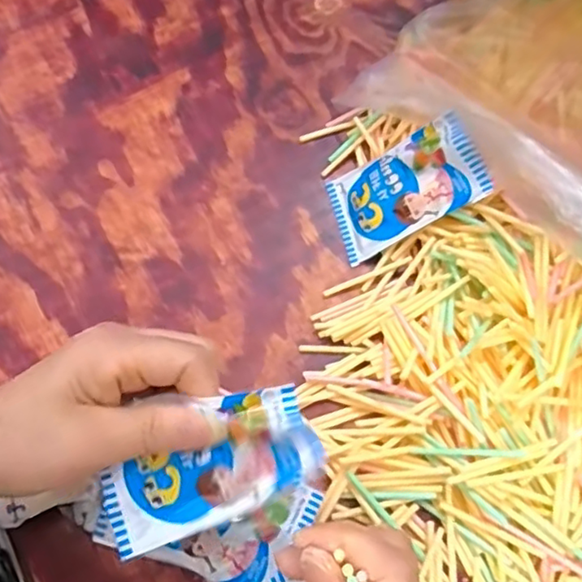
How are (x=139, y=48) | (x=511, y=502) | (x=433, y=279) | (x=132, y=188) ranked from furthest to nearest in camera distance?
1. (x=139, y=48)
2. (x=132, y=188)
3. (x=433, y=279)
4. (x=511, y=502)

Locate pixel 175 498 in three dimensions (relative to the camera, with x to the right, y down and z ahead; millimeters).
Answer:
(-52, 95, 279)

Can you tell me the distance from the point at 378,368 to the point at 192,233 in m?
0.159

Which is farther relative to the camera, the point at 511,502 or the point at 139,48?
the point at 139,48

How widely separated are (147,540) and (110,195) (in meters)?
0.250

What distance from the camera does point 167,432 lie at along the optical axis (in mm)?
266

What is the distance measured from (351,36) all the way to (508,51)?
13.4 cm

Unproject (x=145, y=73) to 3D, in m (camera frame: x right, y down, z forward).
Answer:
(-0.114, -0.170, 0.477)

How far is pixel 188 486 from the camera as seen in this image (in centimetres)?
27.9

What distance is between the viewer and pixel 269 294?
0.410 meters

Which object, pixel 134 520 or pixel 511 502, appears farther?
pixel 511 502

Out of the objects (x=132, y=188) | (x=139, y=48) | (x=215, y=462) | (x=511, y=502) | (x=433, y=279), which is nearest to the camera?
(x=215, y=462)

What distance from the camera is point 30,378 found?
264 millimetres

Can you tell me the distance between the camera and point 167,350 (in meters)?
0.267

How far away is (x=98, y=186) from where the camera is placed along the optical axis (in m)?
0.443

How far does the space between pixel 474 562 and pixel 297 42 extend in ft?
1.283

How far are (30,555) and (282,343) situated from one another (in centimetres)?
19.2

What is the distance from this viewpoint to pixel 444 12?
402 mm

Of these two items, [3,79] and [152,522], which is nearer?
[152,522]

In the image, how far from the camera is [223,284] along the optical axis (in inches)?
16.29

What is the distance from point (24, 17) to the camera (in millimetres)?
495

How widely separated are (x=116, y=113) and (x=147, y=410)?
0.911 feet

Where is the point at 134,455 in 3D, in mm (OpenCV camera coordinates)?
(-68, 72, 266)
